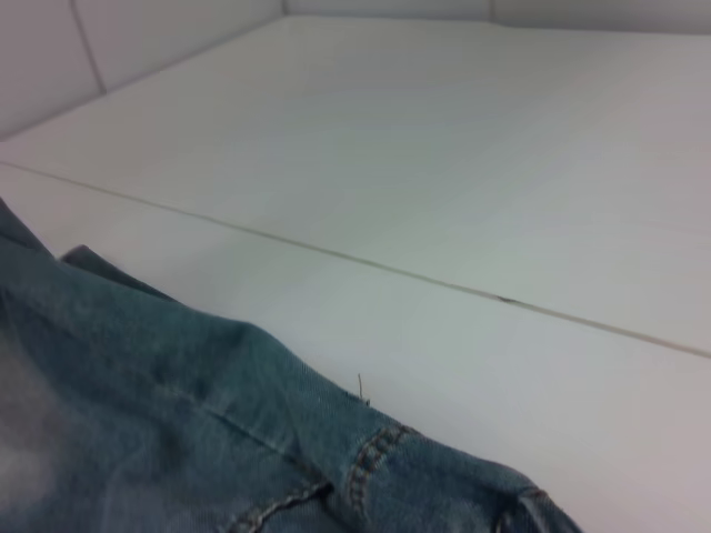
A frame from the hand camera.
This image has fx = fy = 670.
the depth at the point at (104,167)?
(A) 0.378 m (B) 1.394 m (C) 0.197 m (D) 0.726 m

D

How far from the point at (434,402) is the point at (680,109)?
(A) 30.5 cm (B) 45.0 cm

B

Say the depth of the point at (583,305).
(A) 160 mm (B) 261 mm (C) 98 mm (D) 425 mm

D

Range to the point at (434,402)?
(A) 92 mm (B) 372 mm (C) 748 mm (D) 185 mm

B

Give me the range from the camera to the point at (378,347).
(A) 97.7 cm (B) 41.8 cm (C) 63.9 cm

B

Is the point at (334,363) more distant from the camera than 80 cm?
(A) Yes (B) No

B

